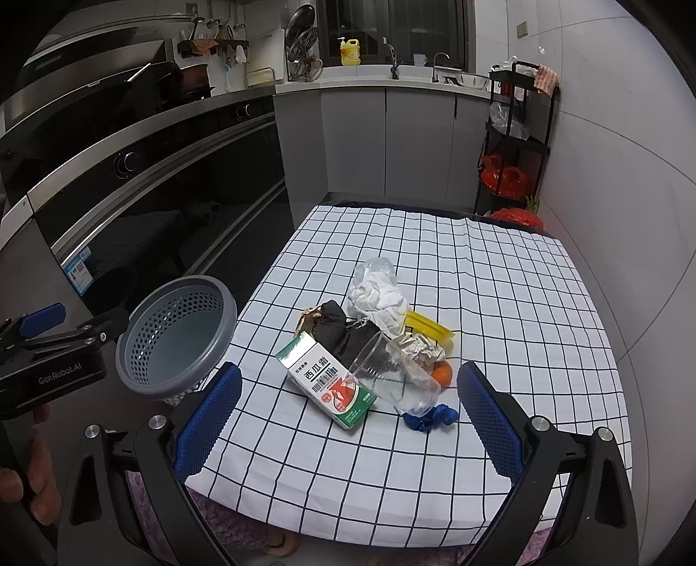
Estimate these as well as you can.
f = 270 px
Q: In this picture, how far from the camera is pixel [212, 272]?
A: ~71.6cm
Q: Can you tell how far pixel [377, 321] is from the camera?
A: ~34.0cm
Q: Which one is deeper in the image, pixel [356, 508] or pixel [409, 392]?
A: pixel [409, 392]
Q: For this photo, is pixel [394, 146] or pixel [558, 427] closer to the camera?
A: pixel [558, 427]
